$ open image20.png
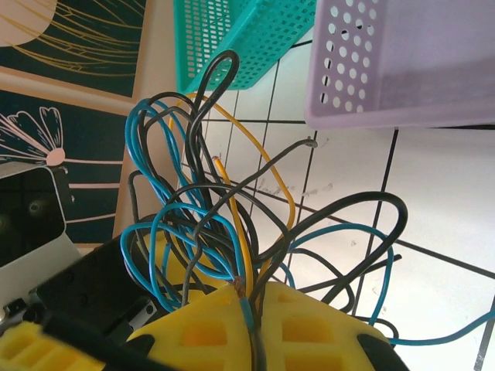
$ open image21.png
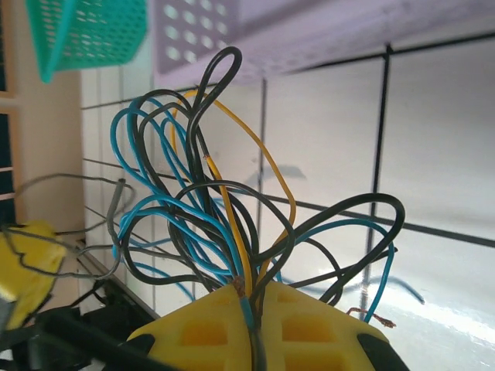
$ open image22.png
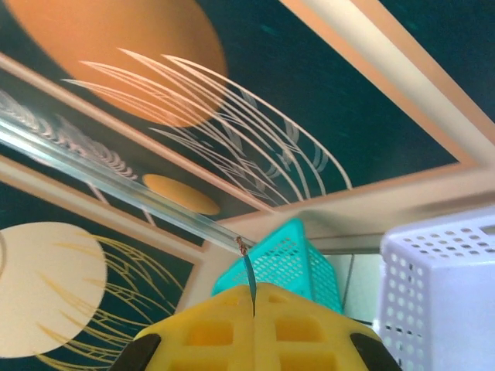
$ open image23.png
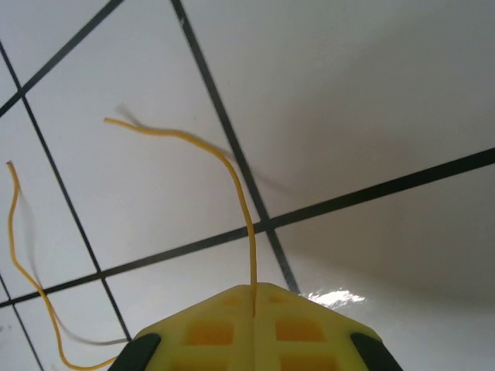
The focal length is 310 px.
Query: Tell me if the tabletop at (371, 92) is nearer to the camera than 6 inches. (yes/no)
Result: yes
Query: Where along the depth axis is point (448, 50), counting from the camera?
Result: Estimated at 3.0 inches.
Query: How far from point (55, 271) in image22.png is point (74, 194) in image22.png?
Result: Roughly 6.3 inches.
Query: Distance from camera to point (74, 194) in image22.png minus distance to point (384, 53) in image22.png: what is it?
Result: by 17.3 inches
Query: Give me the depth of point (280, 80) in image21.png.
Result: Somewhere near 9.4 inches.
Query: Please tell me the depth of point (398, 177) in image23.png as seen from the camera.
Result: Close to 3.5 inches.
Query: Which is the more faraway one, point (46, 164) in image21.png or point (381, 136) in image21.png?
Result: Point (46, 164) in image21.png is further.
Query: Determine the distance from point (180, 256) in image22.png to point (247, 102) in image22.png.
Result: Roughly 20.7 inches.
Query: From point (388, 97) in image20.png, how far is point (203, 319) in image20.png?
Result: Around 11.0 inches.
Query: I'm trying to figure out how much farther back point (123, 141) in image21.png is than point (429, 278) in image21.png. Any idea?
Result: Roughly 11.8 inches farther from the camera.
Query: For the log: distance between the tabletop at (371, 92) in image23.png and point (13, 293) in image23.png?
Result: Roughly 9.5 inches.
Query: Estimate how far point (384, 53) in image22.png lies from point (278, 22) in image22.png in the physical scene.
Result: Best guess: 3.1 inches.
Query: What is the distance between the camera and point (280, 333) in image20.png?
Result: Around 2.5 inches.
